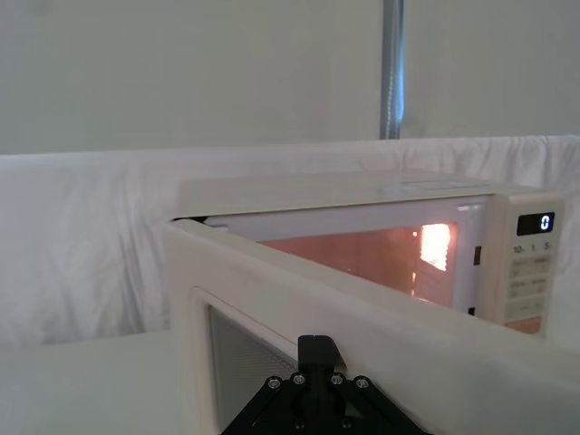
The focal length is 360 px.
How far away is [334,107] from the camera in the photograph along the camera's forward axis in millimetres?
932

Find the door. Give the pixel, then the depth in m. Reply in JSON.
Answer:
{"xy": [362, 335], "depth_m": 0.159}

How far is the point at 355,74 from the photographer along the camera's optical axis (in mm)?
927

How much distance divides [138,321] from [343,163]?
0.496m

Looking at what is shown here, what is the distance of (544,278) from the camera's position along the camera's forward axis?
16.69 inches

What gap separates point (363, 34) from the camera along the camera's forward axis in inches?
35.82

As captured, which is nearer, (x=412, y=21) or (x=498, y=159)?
(x=498, y=159)

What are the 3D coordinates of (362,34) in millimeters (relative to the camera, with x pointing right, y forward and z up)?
(178, 909, 467)

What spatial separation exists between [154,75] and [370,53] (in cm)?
53.7

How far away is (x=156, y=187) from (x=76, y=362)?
0.302m

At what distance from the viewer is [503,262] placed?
40.1cm

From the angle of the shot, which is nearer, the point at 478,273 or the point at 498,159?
the point at 478,273

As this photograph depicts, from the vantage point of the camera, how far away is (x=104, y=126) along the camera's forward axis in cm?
81.6

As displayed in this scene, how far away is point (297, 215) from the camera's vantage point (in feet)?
1.069

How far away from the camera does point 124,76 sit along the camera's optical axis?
806 millimetres

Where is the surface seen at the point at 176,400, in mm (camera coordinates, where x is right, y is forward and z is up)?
(-149, 456, -234)

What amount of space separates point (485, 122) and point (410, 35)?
340 mm

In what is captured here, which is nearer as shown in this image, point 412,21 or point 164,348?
point 164,348
